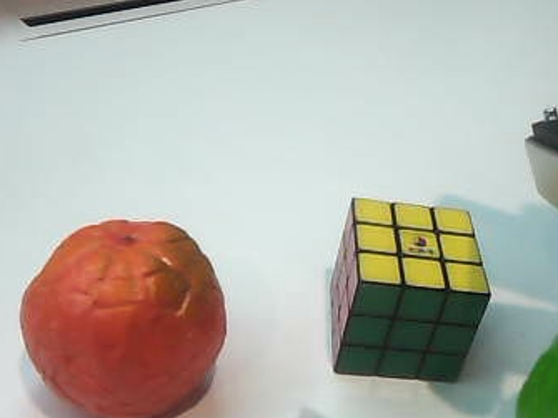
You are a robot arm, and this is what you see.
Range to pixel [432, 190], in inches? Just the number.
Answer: 18.1
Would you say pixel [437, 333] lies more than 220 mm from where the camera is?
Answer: Yes
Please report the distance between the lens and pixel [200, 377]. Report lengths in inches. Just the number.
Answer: 11.8
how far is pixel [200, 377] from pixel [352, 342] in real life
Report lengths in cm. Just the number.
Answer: 6.7
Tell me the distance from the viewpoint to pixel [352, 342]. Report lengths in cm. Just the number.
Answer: 32.6
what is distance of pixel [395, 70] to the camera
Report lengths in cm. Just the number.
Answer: 57.7
